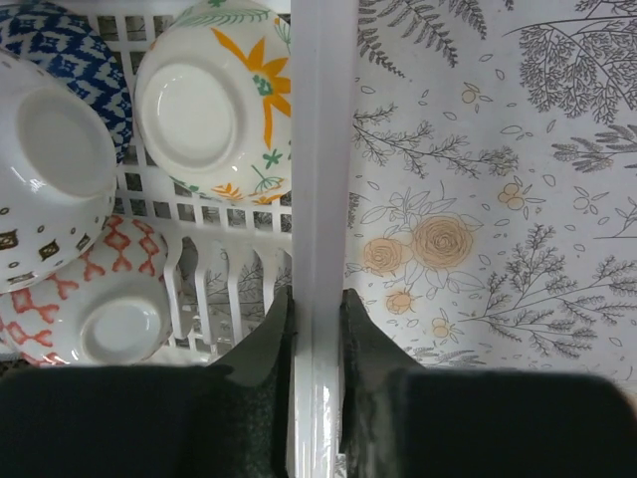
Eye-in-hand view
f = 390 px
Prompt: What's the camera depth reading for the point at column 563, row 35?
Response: Depth: 207 mm.

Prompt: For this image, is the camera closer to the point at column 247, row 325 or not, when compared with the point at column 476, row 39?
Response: no

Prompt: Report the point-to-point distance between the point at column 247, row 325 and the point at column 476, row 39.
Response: About 239 mm apart.

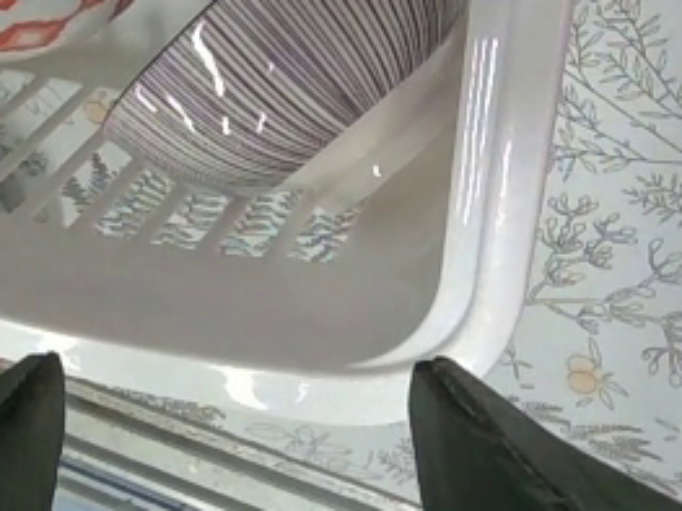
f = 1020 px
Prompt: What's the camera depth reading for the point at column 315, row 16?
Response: Depth: 223 mm.

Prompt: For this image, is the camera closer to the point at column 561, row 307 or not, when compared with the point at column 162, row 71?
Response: no

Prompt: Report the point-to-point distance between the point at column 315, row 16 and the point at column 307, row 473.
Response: About 294 mm apart.

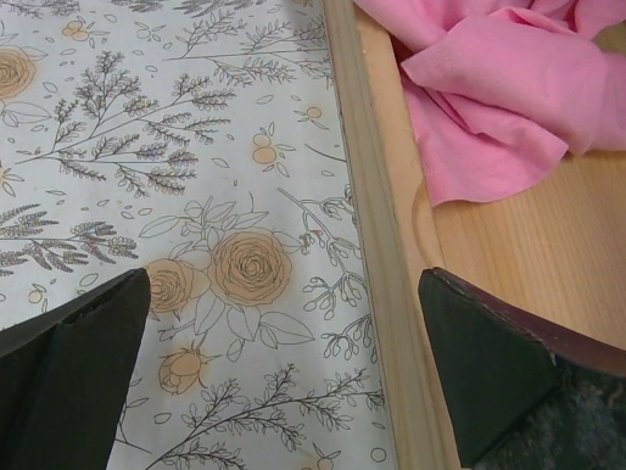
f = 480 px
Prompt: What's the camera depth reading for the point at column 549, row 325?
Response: Depth: 104 mm.

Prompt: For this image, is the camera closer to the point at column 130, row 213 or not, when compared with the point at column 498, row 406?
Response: no

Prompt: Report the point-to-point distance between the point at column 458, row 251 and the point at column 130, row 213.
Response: About 165 mm apart.

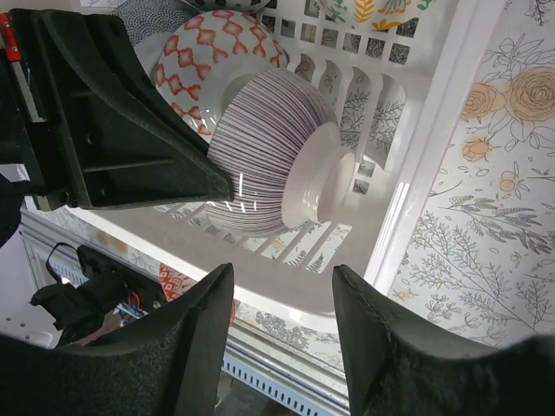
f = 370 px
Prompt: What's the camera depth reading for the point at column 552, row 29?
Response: Depth: 241 mm.

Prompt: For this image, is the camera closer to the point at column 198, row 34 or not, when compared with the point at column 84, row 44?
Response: no

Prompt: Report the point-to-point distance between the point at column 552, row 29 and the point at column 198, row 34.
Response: About 245 mm apart.

